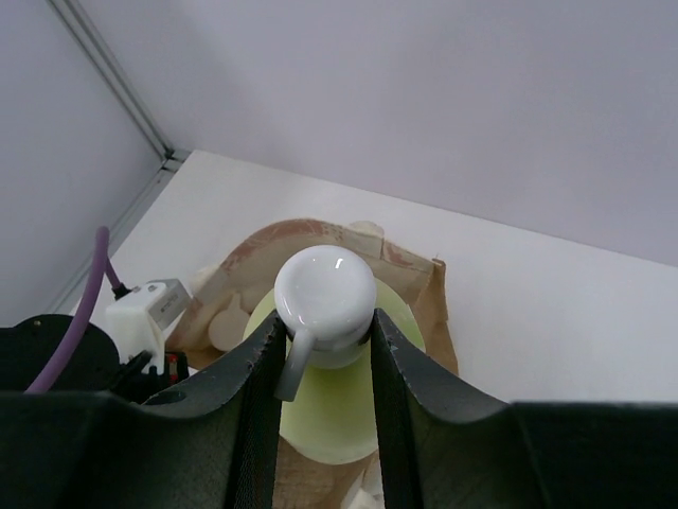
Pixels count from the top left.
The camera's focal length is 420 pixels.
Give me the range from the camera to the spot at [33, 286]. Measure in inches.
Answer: Its depth is about 29.1 in.
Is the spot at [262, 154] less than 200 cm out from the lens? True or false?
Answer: True
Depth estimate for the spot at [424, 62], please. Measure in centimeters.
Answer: About 48.5 cm from the camera.
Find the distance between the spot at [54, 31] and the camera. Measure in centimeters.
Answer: Depth: 64.6 cm.
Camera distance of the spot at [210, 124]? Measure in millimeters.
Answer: I'd say 771 mm.
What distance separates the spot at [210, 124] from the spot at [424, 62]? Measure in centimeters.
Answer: 44.5 cm
